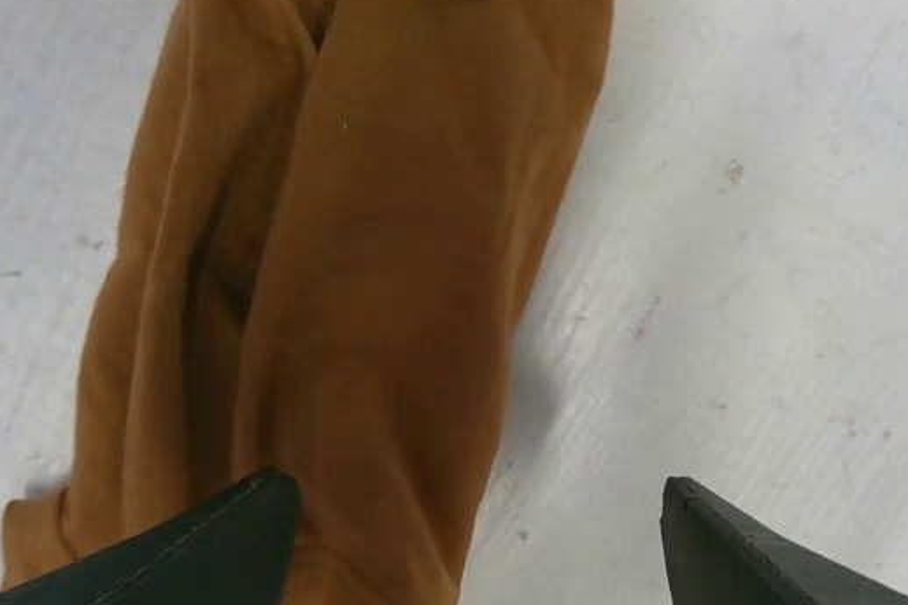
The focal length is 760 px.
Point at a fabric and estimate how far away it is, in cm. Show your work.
Location: (358, 141)
Edges: (115, 253), (509, 361)
Apparent size = √((509 − 115)² + (361 − 253)²) = 409 px
Real size ≈ 8.5 cm
Distance = focal length × real size / apparent size = 760 × 8.5 / 409 = 15.8 cm
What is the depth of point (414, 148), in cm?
14.8
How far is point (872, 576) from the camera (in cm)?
22.7
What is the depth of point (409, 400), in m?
0.162
